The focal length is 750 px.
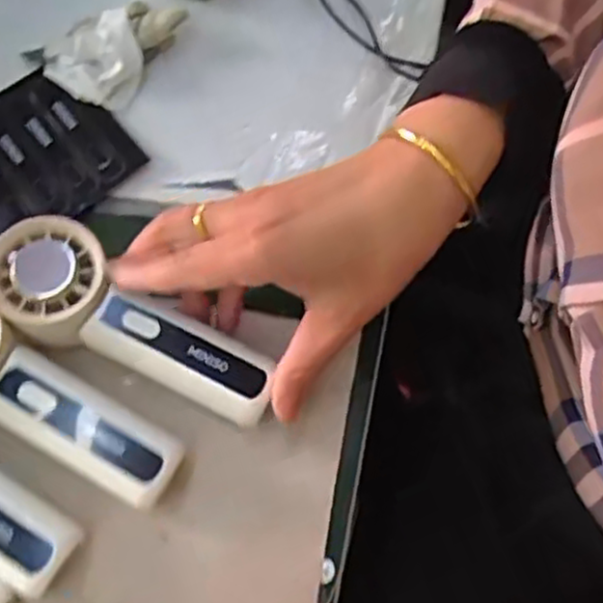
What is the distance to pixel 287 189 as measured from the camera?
0.346 metres

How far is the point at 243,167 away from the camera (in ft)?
1.524

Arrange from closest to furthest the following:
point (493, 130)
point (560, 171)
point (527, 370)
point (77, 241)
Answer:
point (560, 171), point (493, 130), point (77, 241), point (527, 370)

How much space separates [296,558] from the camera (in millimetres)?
375

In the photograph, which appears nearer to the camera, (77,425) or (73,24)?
(77,425)

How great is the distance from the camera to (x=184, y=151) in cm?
46.3

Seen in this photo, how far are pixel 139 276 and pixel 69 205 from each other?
0.110 meters

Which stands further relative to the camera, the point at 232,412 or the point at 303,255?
the point at 232,412

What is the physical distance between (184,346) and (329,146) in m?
0.169

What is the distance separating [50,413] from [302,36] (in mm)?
295

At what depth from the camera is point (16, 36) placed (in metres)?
0.491

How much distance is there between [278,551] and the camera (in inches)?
14.85

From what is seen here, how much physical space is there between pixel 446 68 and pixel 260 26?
0.591ft

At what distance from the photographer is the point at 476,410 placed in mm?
476

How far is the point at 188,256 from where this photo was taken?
0.362 meters

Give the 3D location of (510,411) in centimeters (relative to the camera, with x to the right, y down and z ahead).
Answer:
(13.1, 6.9, 46.8)

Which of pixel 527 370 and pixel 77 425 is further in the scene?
pixel 527 370

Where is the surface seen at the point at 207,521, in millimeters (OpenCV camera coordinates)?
(-47, 111, 380)

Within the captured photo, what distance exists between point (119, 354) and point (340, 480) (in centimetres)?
13.1

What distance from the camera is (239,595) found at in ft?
1.212

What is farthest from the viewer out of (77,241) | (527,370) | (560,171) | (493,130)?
(527,370)

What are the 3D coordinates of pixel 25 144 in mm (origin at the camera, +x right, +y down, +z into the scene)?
(-171, -98, 469)

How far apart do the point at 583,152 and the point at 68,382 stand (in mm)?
264
